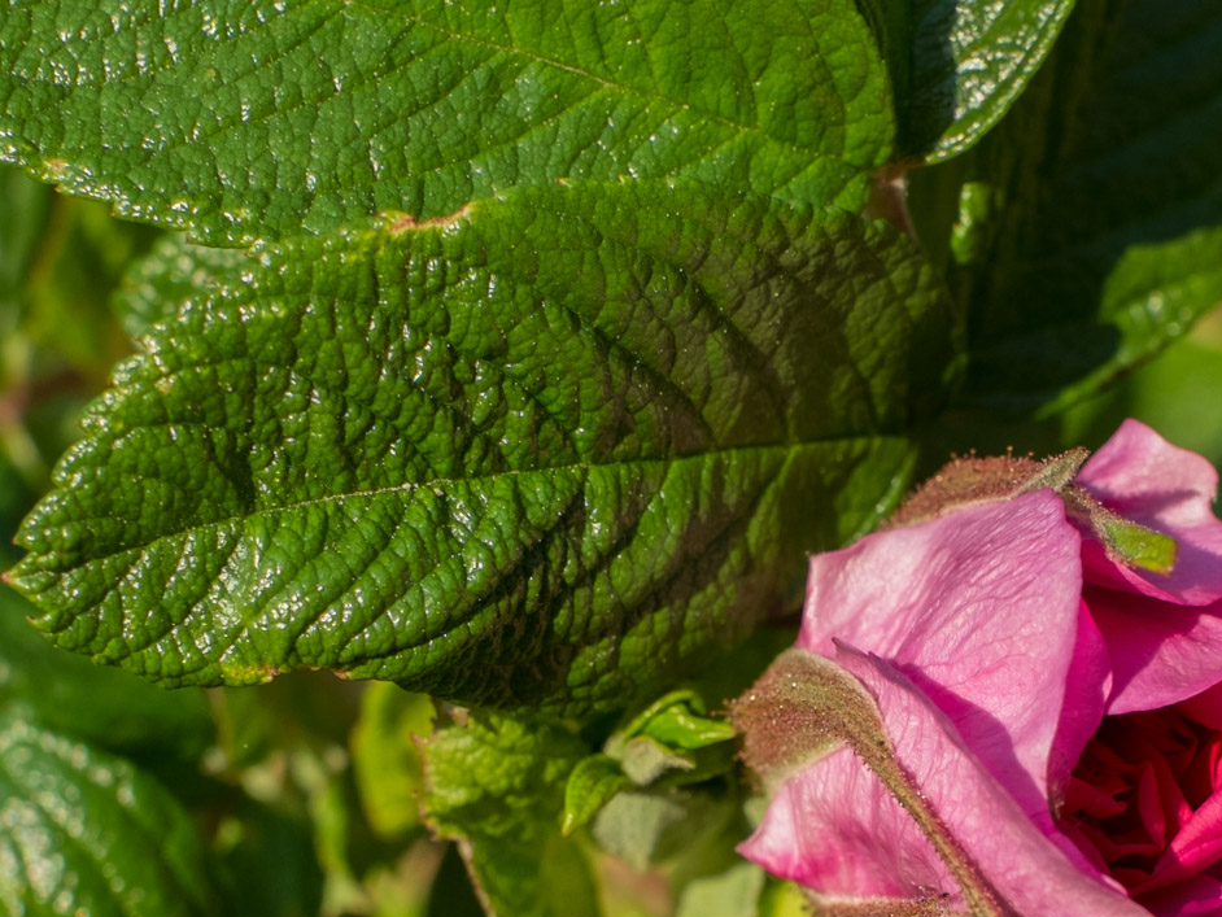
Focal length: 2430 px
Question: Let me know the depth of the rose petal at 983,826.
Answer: 121 millimeters

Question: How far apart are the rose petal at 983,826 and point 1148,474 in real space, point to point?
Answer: 29 millimeters

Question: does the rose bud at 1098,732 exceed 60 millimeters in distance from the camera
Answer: Yes

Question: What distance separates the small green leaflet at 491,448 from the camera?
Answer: 133 millimeters

